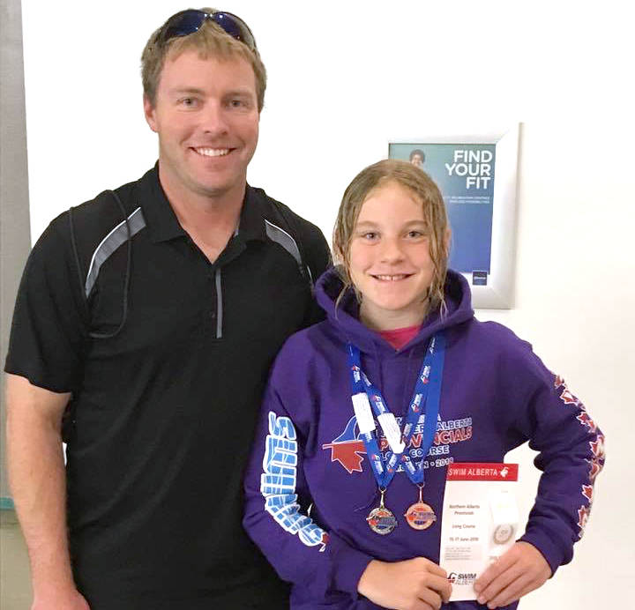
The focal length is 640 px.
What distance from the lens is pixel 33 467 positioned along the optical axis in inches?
48.5

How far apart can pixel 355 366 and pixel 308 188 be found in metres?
1.01

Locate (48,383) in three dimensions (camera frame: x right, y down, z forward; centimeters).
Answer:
(-51, 15, 121)

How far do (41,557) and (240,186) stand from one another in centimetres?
84

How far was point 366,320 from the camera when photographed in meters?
1.27

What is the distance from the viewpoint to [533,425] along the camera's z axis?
3.98ft

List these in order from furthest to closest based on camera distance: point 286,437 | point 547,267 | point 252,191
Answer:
1. point 547,267
2. point 252,191
3. point 286,437

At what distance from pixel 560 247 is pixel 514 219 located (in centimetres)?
17

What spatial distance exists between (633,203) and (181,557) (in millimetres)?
1647

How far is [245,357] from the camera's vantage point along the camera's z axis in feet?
4.13

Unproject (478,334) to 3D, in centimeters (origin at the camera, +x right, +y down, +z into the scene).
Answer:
(31, 6, 120)

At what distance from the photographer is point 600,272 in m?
2.00

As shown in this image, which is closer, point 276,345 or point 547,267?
point 276,345

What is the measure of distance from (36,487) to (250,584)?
1.56 feet

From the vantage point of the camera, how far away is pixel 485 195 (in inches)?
78.5

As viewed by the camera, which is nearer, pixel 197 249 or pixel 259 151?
pixel 197 249

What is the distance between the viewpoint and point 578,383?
2.05 metres

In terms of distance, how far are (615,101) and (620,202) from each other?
0.31 metres

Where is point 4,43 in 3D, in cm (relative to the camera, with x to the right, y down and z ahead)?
(-139, -116, 282)

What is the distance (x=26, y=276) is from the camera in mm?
1198

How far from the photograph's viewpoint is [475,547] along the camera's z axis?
1094mm

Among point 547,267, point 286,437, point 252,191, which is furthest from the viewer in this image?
point 547,267
